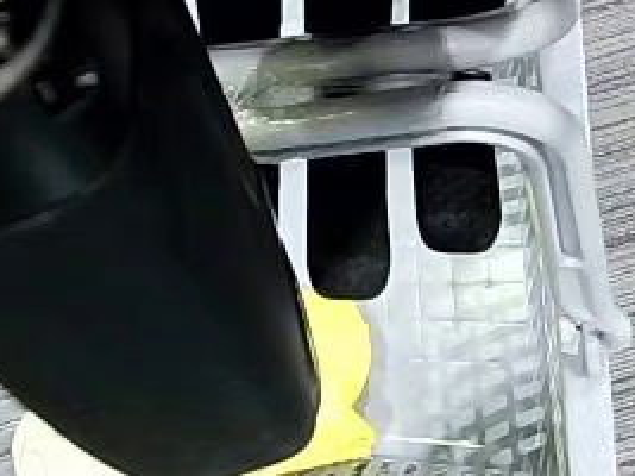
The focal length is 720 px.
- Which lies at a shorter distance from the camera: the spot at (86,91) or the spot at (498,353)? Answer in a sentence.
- The spot at (86,91) and the spot at (498,353) differ in depth, and the closer of them is the spot at (86,91).
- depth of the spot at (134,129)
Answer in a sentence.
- Judging by eye, the spot at (134,129) is 0.060 m from the camera.
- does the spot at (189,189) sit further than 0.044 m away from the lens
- yes
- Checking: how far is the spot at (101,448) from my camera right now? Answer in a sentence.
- The spot at (101,448) lies at roughly 0.090 m from the camera.
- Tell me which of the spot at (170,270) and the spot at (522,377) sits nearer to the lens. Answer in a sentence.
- Comparing the spot at (170,270) with the spot at (522,377), the nearer to the camera is the spot at (170,270).
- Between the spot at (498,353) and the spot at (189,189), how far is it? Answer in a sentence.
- A string stretched from the spot at (189,189) to the spot at (498,353) would measure 0.412 m.
